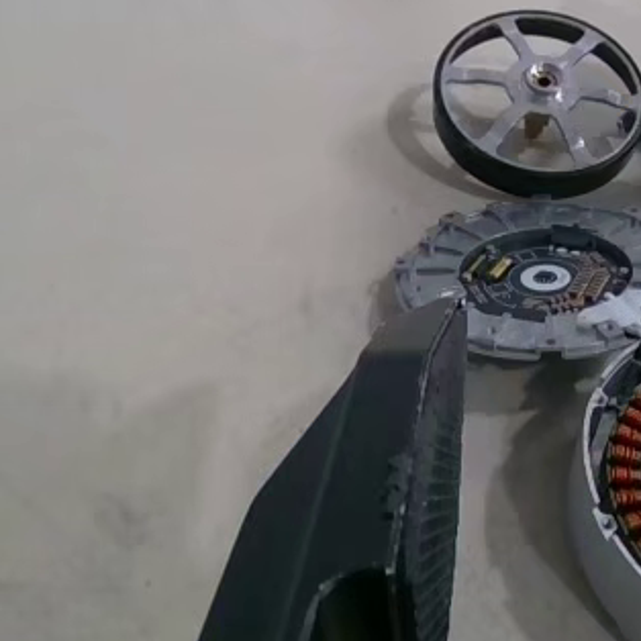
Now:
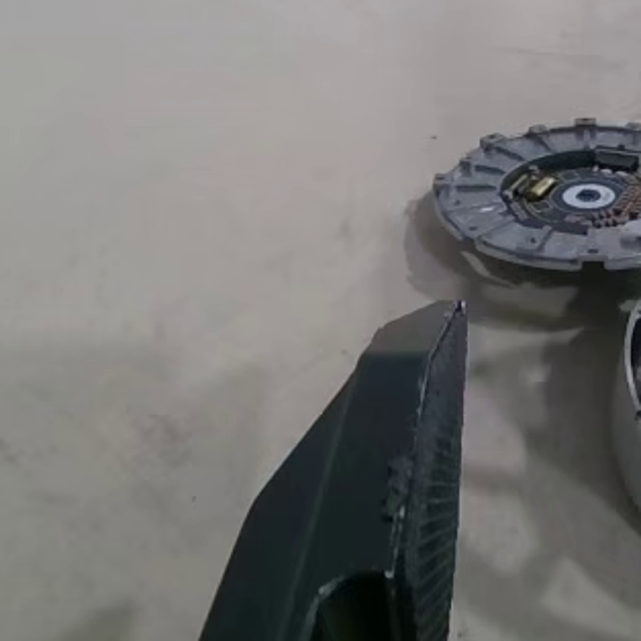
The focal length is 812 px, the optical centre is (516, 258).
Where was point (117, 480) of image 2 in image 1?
[70, 565]
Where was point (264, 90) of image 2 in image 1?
[224, 161]
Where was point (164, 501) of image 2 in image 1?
[119, 586]
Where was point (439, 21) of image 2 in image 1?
[398, 93]
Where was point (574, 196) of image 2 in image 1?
[531, 278]
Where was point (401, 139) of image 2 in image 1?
[359, 213]
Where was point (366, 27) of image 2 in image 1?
[326, 98]
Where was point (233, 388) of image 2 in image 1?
[190, 468]
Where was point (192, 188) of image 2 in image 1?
[151, 260]
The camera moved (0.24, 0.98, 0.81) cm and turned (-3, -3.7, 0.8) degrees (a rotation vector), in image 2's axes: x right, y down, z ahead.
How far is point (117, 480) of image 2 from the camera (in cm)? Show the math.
Match in image 1: (70, 565)
Lens distortion: small
Corrected for the turn = (70, 565) rotated by (3, 3.7, -0.8) degrees = (147, 514)
Disparity in y = 514 - 480 = 34 px
Pixels from centre = 514 - 258 = 256 px
Depth = (focal length * move down - pixels from centre * move ahead) / disparity = (812 * 0.98 - 256 * 0.81) / 34 = (795.76 - 207.36) / 34 = 588.4 / 34 = 17.3 cm
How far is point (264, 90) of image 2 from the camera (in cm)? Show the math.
Match in image 1: (224, 161)
Lens distortion: small
Corrected for the turn = (224, 161) rotated by (3, 3.7, -0.8) degrees = (278, 124)
Disparity in y = 124 - 90 = 34 px
Pixels from centre = 124 - 258 = -134 px
Depth = (focal length * move down - pixels from centre * move ahead) / disparity = (812 * 0.98 - (-134) * 0.81) / 34 = (795.76 - (-108.54)) / 34 = 904.3 / 34 = 26.6 cm
